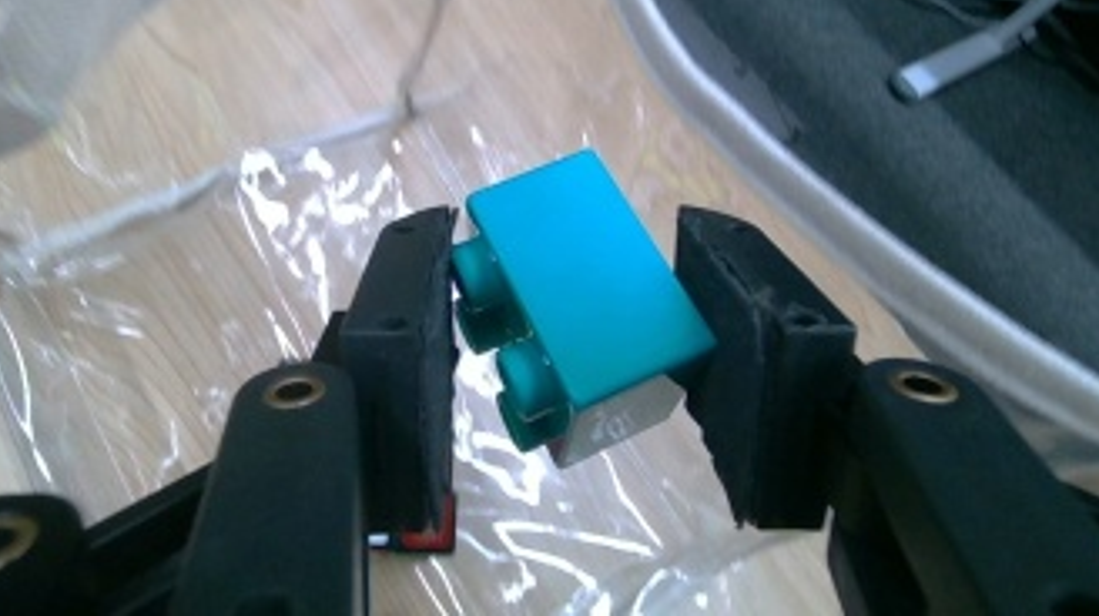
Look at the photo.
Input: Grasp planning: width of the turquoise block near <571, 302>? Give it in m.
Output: 0.028 metres.
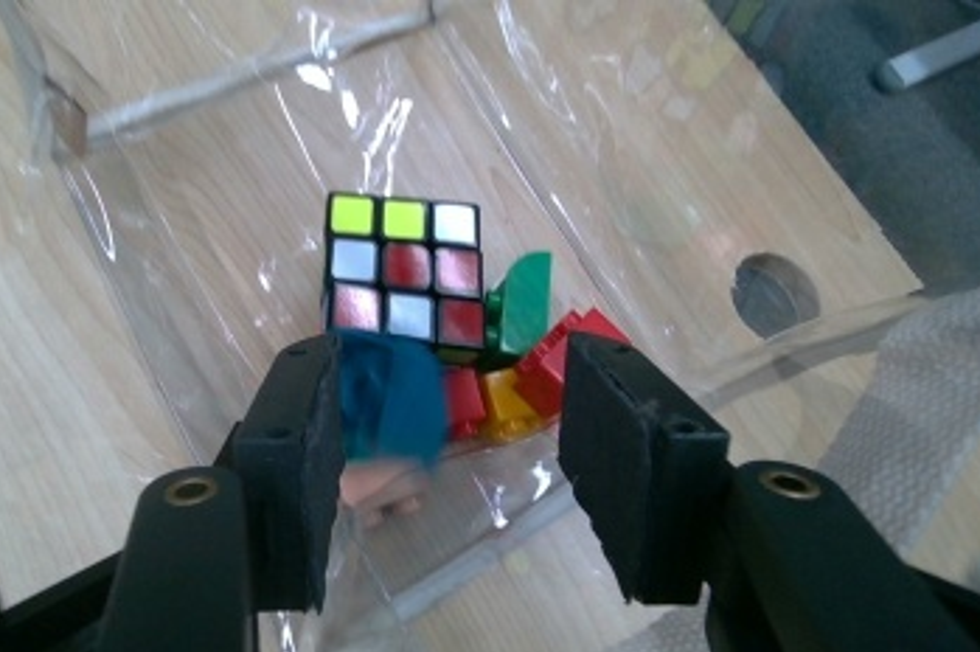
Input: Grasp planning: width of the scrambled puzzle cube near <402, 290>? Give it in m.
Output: 0.054 metres.
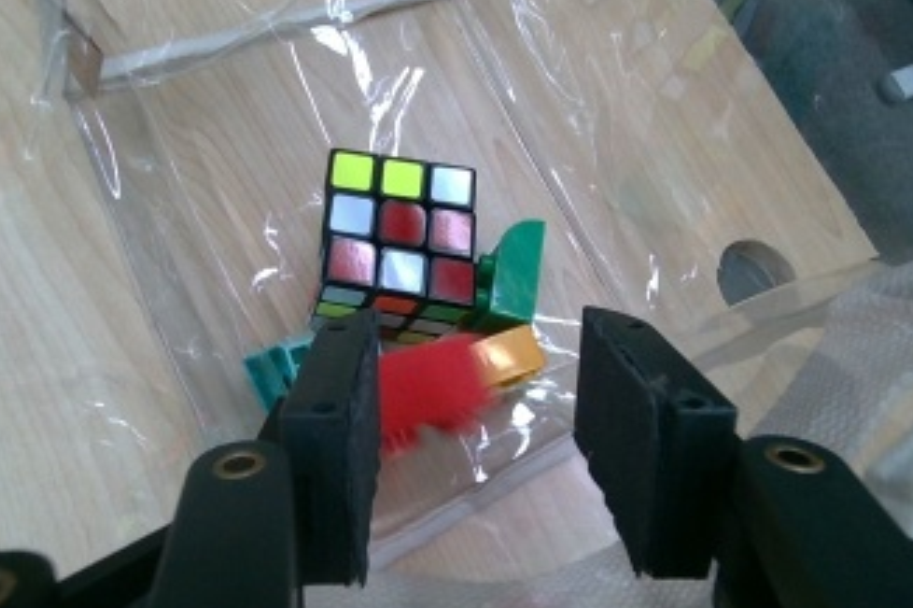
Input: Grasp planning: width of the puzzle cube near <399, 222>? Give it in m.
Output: 0.053 metres.
